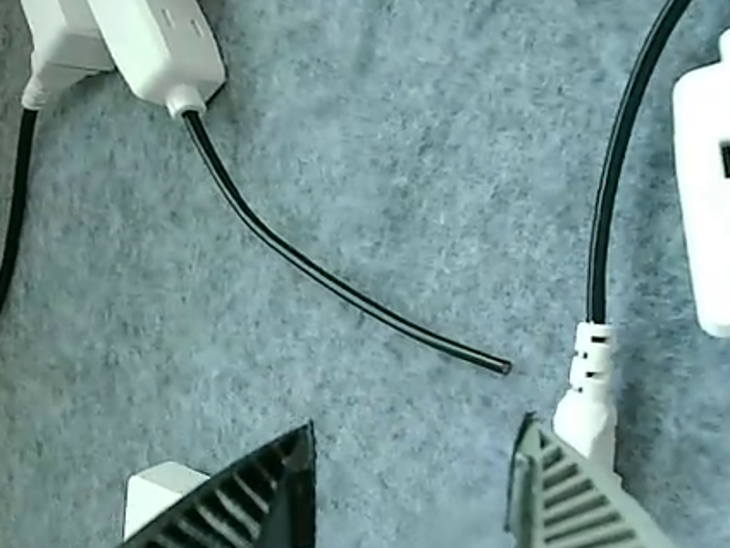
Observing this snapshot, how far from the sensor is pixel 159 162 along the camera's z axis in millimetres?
272

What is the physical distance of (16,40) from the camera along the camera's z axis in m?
0.332

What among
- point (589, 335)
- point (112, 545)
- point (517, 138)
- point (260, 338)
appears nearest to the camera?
point (589, 335)

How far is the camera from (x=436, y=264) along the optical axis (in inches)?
7.89

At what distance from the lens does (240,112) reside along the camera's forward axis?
24.6cm

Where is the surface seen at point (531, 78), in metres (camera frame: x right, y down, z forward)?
(0.038, -0.045, 0.184)

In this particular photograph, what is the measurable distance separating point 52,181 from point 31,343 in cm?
7.0

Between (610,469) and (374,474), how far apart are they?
6.9 centimetres

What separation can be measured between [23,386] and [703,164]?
0.294m

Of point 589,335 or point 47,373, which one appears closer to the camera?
point 589,335

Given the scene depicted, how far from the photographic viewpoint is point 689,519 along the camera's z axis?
16.3cm

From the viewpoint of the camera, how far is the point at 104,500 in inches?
11.73

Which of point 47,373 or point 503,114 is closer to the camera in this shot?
point 503,114

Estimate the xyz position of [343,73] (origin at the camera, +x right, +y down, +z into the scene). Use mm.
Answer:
(-6, -55, 219)

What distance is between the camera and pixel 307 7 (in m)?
0.227

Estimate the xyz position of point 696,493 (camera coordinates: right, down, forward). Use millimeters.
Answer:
(69, 46, 162)

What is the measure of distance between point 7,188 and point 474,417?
246 millimetres

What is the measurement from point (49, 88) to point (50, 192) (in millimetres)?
43

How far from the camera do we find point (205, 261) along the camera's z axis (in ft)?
0.845

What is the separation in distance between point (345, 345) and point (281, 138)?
65mm

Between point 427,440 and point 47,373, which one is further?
point 47,373

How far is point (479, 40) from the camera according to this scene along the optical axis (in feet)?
0.630

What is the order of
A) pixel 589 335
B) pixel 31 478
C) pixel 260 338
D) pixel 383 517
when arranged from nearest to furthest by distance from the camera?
pixel 589 335, pixel 383 517, pixel 260 338, pixel 31 478
